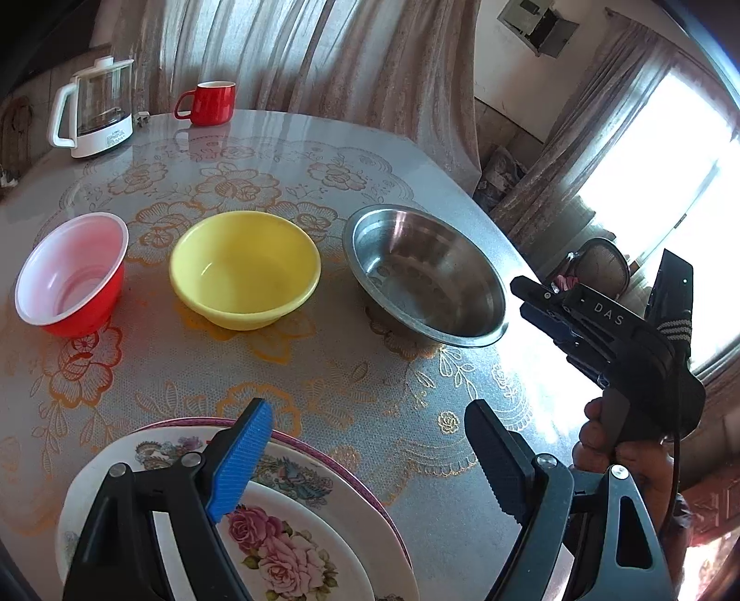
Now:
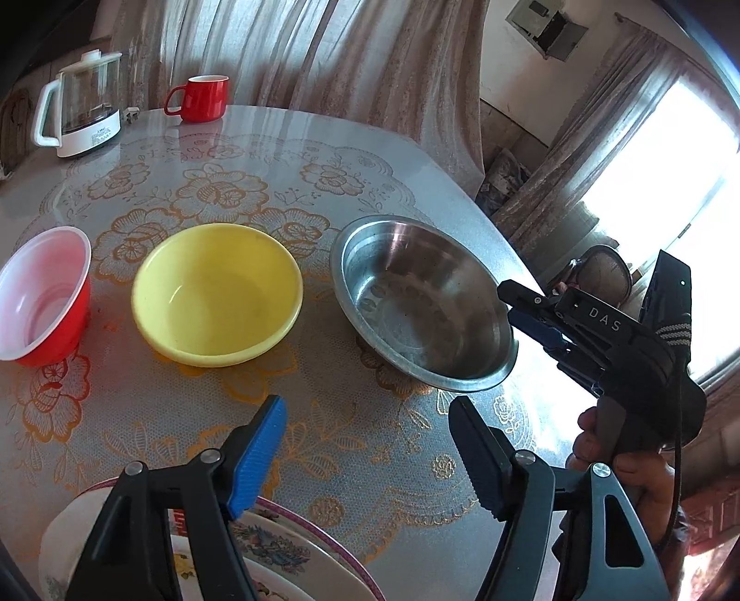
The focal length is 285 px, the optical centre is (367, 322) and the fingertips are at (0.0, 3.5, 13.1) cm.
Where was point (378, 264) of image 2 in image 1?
[383, 248]
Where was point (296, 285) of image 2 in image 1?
[314, 260]
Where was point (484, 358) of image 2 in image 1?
[480, 326]
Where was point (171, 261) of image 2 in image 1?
[201, 243]
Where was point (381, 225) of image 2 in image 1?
[385, 213]
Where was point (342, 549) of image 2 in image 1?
[364, 489]
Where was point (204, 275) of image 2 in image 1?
[230, 255]
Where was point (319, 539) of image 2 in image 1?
[342, 475]
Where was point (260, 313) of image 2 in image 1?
[281, 285]
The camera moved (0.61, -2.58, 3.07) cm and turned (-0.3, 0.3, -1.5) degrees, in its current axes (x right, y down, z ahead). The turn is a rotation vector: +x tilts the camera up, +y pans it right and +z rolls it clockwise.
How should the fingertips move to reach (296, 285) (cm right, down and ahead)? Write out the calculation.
Same point in image 1: (314, 260)
Lens distortion: small
With the camera's turn undone = (314, 260) rotated by (0.3, -0.3, 1.5) degrees = (314, 257)
Disparity in y = 257 - 285 = -28 px
Pixels from centre = 257 - 322 = -65 px
Depth = (focal length * move down - pixels from centre * move ahead) / disparity = (285 * (-2.58) - (-65) * 3.07) / (-28) = (-735.3 - (-199.55)) / (-28) = -535.75 / (-28) = 19.1 cm
Right of the camera = (x - centre x) * depth / focal length = (296 - 367) * 19.1 / 285 = -4.8 cm
Down from the camera = (y - centre y) * depth / focal length = (285 - 322) * 19.1 / 285 = -2.5 cm
Offset = (right, down, depth) - fingertips = (-4.8, -2.5, 19.1) - (0.0, 3.5, 13.1) = (-4.8, -6.0, 6.0) cm
Would closing now pinch that exact spot? no
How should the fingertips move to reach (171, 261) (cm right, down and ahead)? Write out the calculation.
Same point in image 1: (201, 243)
Lens distortion: too large to triangulate
Depth by eye: about 16.3 cm
Right of the camera: about -13.8 cm
Down from the camera: about -4.3 cm
Offset = (right, down, depth) - fingertips = (-13.8, -4.3, 16.3) - (0.0, 3.5, 13.1) = (-13.8, -7.8, 3.2) cm
Would closing now pinch that exact spot? no
